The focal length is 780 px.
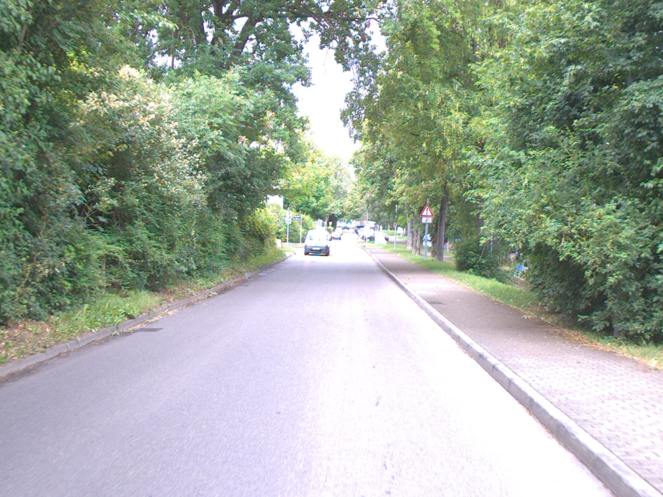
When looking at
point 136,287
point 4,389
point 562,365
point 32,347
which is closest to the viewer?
point 4,389

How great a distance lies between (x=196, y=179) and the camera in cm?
1960

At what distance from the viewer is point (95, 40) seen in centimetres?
1142

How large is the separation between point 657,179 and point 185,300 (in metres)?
10.9

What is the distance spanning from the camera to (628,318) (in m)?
11.5

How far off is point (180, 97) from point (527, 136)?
831 centimetres

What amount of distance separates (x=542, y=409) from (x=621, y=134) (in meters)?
6.66

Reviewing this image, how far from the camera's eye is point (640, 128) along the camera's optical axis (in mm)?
10516

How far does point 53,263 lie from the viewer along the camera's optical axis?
1137cm

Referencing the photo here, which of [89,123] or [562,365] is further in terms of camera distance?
[89,123]

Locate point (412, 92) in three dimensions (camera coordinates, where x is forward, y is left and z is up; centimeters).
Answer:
(2974, -311, 575)

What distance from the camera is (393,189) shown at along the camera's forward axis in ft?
196

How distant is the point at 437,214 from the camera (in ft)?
165

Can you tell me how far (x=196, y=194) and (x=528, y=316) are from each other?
7.89 meters

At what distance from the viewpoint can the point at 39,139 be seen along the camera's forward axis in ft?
35.4

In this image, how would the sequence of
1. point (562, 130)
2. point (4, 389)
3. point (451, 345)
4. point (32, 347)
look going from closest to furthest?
point (4, 389) < point (32, 347) < point (451, 345) < point (562, 130)

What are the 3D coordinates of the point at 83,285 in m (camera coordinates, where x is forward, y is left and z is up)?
(13.32, 4.15, -0.60)

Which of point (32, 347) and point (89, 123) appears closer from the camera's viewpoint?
point (32, 347)

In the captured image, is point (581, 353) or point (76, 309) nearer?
point (581, 353)

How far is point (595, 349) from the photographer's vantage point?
35.0 ft

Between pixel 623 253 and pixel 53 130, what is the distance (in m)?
8.04

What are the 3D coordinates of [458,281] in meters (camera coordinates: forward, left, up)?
(26.49, -4.38, -1.09)

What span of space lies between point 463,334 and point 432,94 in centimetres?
1926
